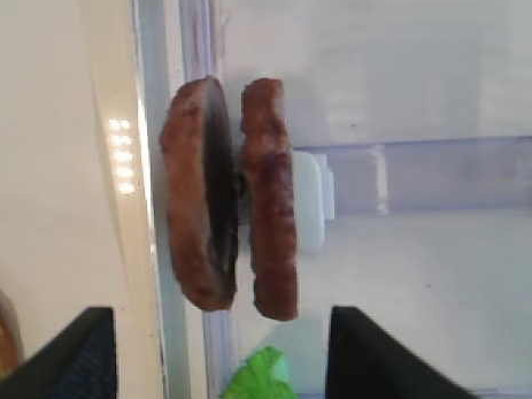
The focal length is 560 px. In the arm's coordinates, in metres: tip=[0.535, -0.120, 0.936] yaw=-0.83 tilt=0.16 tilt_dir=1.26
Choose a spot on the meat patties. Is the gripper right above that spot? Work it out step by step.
Meat patties: pixel (231, 200)
Spot straight below the gripper: (237, 245)
Gap right in the picture ≈ -0.003 m
Gap up in the picture ≈ 0.015 m
Picture right, in the arm's axes = (cos(yaw), sin(yaw)) = (cos(-0.83), sin(-0.83)) = (0.675, -0.738)
Picture up, in the arm's axes = (-sin(yaw), cos(yaw)) = (0.738, 0.675)
Move = gap right × picture right + gap up × picture up = -0.003 × (0.675, -0.738) + 0.015 × (0.738, 0.675) = (0.009, 0.012) m
New position = tip + move = (0.535, -0.120) + (0.009, 0.012) = (0.544, -0.108) m
Length of the move = √(0.009² + 0.012²) = 0.015 m
Lined up (within 0.02 m)? 0.015 < 0.02, so yes
